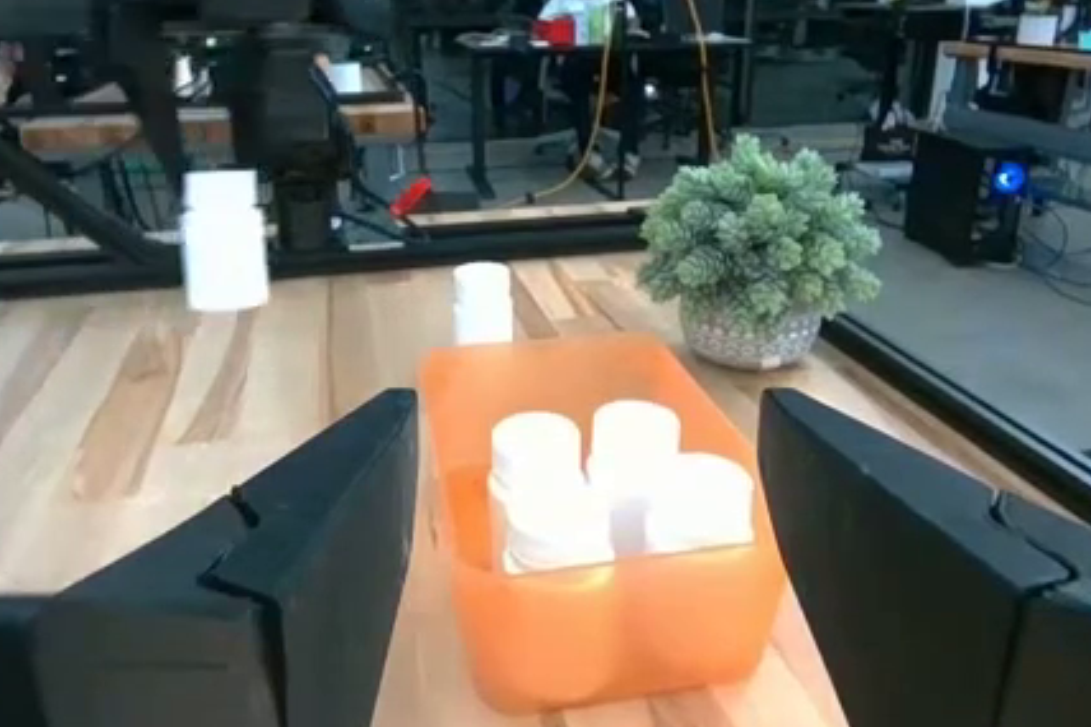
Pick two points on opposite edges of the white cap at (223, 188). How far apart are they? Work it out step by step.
True size ≈ 3.4 cm
Edges: (184, 188), (256, 188)
Size in pixels = 256 − 184 = 72 px
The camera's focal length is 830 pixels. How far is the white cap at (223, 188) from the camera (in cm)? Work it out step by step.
Distance = focal length × true size ÷ size in pixels = 830 × 3.4 ÷ 72 = 39.2 cm
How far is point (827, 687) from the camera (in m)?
0.31
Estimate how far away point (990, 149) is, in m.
3.31
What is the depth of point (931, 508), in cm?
7.3
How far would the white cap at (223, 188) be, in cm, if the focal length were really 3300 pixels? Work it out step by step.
Distance = focal length × true size ÷ size in pixels = 3300 × 3.4 ÷ 72 = 155.8 cm
